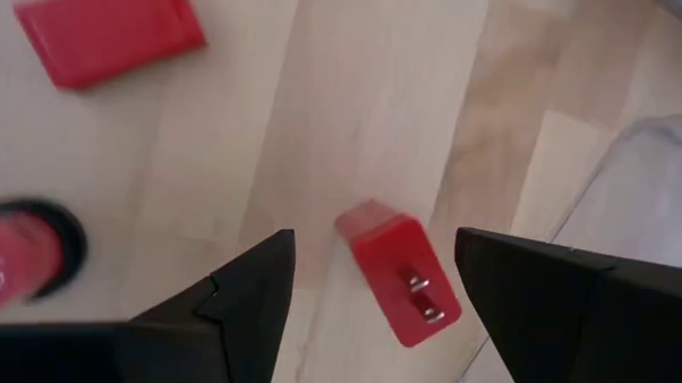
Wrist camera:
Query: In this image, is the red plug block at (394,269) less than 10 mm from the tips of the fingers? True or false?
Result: false
